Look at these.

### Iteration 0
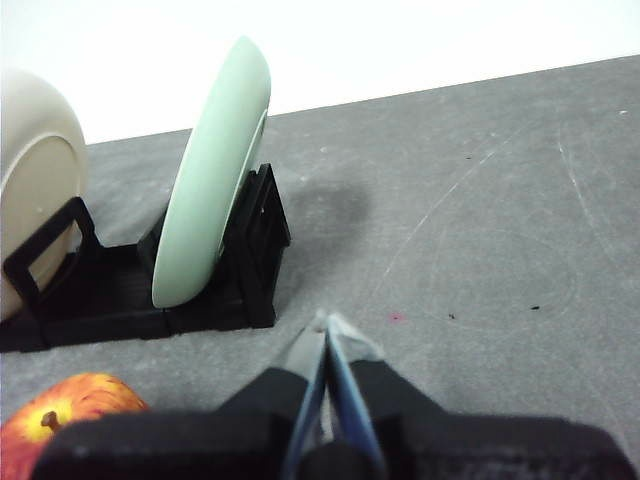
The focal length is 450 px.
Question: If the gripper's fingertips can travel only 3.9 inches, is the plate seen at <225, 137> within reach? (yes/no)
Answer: No

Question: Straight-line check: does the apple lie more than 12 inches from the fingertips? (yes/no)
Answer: No


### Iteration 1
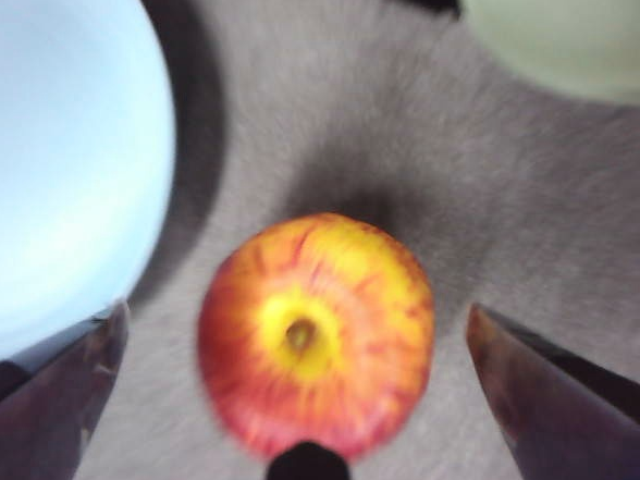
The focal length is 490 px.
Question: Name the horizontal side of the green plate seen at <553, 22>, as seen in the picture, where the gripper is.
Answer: Left

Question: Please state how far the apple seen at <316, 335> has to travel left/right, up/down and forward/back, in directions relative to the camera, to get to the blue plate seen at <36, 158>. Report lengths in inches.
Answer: 4.4 inches left, 2.2 inches up and 2.8 inches forward

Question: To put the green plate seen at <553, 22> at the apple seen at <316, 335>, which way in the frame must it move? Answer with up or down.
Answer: Down

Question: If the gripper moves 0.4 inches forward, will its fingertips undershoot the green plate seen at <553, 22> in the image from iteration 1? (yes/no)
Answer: Yes

